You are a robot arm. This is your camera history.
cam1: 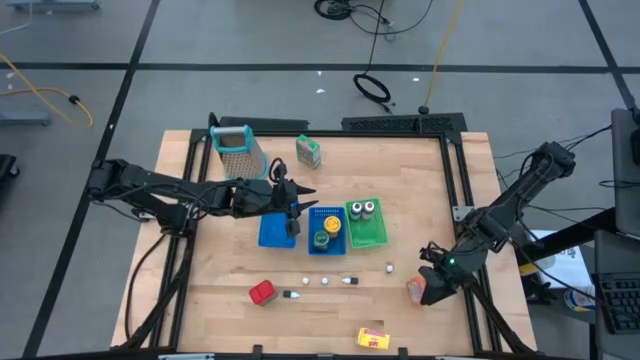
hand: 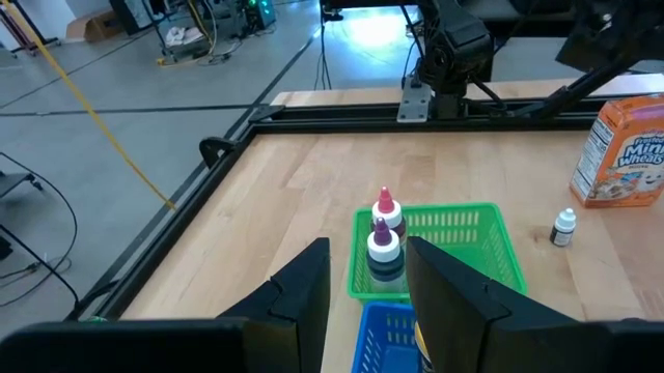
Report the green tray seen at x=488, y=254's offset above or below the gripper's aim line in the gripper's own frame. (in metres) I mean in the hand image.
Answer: down 0.127
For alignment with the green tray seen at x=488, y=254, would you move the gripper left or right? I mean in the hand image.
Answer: right
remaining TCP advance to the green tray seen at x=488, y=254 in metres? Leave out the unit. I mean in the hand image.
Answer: 0.210
